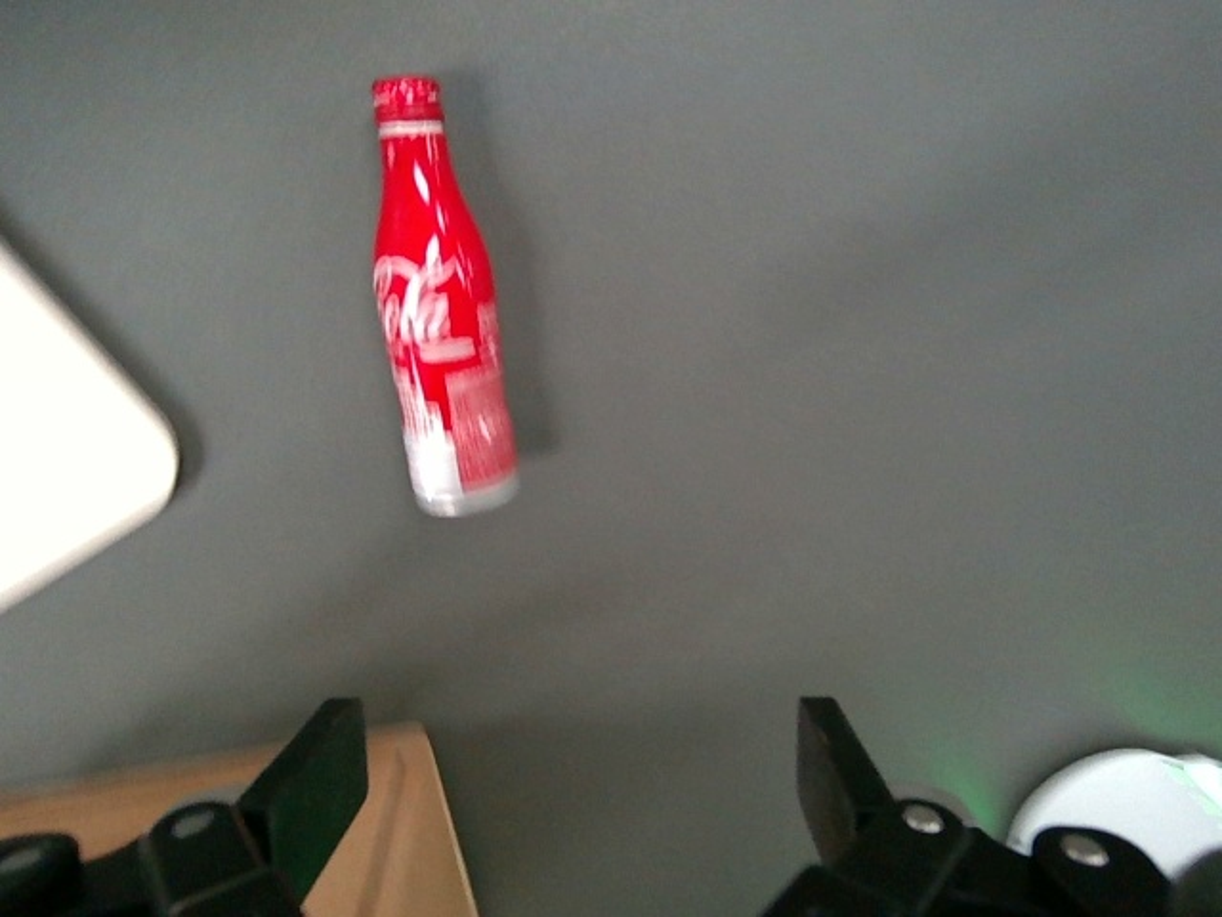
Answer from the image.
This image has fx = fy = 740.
<question>Is the bottle located at (434, 291) more than 4 cm wide, edge to edge? Yes or no?</question>
<answer>Yes</answer>
